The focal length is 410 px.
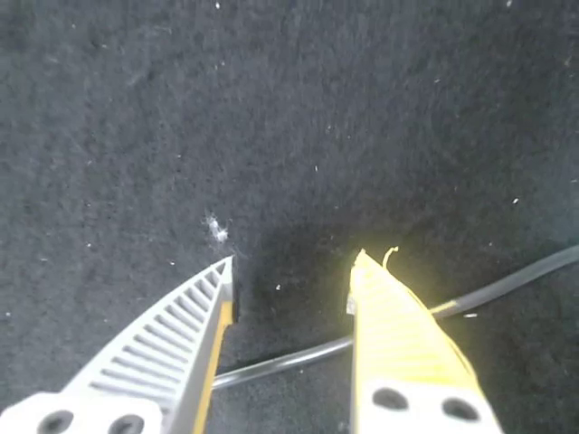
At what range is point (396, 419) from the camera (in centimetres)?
6.8

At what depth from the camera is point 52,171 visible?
133 millimetres

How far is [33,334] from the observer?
13.7cm

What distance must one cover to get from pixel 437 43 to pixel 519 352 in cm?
10.5

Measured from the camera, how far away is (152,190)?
133 mm

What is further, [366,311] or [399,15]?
[399,15]

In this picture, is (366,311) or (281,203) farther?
(281,203)

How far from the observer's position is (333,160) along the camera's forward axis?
132mm

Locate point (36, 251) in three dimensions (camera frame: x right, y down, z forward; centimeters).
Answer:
(-7.9, 1.3, 13.5)

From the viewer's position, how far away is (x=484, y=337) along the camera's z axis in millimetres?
137

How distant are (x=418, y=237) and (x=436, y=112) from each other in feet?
0.132

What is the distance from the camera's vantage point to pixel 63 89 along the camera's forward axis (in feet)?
0.431

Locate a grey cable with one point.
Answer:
[281, 363]

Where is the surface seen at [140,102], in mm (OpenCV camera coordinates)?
(-44, -34, 131)

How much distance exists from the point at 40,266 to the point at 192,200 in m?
0.055

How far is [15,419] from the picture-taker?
0.067 m

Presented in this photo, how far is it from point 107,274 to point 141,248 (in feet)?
0.047
